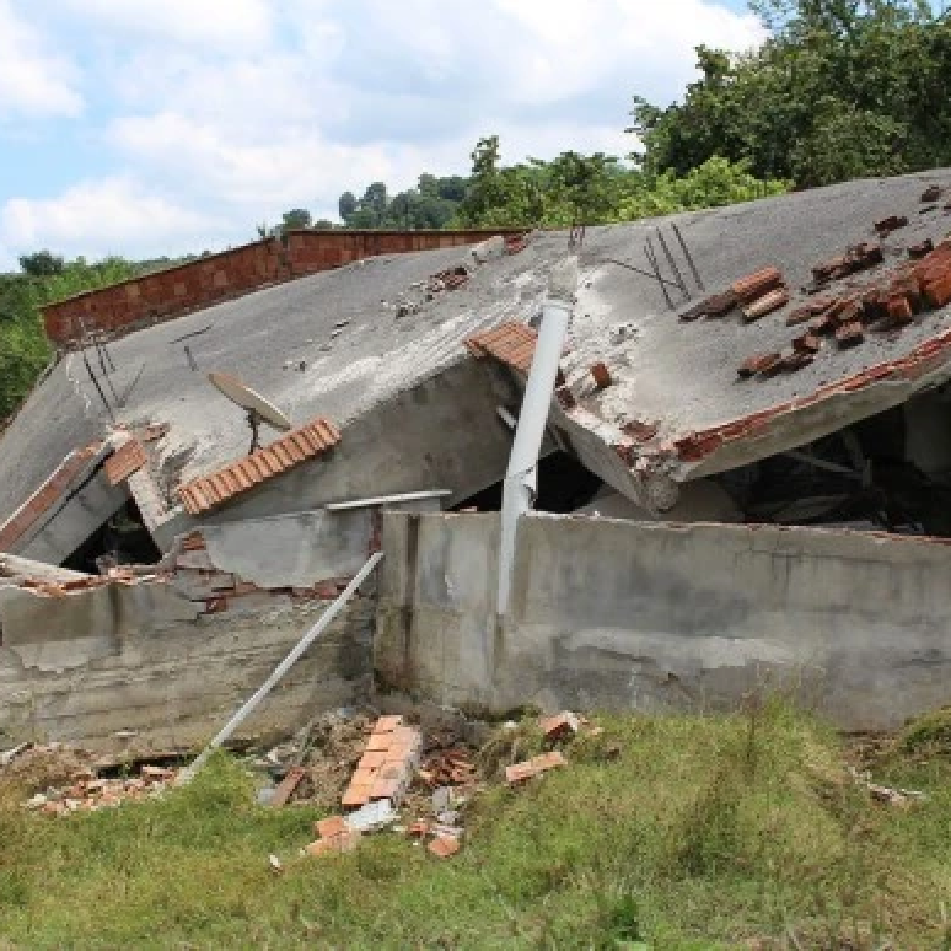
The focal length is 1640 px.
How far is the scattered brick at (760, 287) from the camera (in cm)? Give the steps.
Edges: (734, 297), (781, 272)
Physical size ≈ 35.5 cm
Size in pixels = √((781 − 734)² + (297 − 272)²) = 53 px
Distance = focal length × physical size ÷ size in pixels = 1640 × 35.5 ÷ 53 = 1098.5 cm
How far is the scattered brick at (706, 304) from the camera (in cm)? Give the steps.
Edges: (680, 316), (736, 299)
Physical size ≈ 39.9 cm
Size in pixels = √((736 − 680)² + (316 − 299)²) = 59 px
Distance = focal length × physical size ÷ size in pixels = 1640 × 39.9 ÷ 59 = 1109.1 cm
